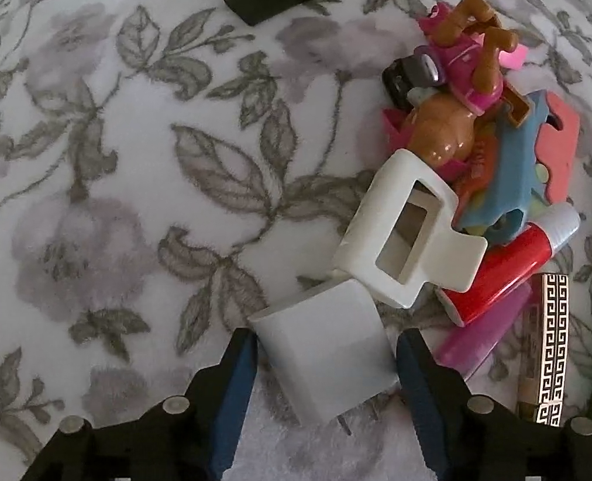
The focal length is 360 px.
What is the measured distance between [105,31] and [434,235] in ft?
0.656

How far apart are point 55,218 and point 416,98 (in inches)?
6.45

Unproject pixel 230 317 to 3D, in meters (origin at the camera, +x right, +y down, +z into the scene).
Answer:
(-0.026, 0.030, 0.137)

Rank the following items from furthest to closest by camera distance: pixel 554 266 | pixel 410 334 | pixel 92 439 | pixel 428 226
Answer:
1. pixel 554 266
2. pixel 428 226
3. pixel 410 334
4. pixel 92 439

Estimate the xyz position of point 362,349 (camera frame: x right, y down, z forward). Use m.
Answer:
(0.021, 0.036, 0.113)

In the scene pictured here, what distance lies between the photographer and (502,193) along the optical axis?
0.390ft

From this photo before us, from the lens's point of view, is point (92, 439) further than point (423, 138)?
No

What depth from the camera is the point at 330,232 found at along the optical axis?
147 millimetres

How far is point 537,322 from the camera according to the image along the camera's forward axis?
0.447ft

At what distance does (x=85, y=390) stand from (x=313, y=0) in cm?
22.7

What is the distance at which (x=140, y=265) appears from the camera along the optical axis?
0.451 feet

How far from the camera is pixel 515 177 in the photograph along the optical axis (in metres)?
0.119

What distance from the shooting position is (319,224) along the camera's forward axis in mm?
147

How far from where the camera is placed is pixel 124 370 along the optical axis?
5.07 inches

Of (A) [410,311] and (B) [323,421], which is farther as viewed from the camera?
(A) [410,311]

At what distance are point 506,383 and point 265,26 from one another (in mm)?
217

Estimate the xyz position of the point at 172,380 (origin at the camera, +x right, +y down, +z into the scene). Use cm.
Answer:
(-5.0, 5.5, 13.0)

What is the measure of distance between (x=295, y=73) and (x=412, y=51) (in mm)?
67

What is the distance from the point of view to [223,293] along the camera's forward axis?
0.139 m

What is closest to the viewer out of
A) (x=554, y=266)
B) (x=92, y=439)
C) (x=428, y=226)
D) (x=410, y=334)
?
(x=92, y=439)

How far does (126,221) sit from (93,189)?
2.4 centimetres

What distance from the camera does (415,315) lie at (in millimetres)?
144
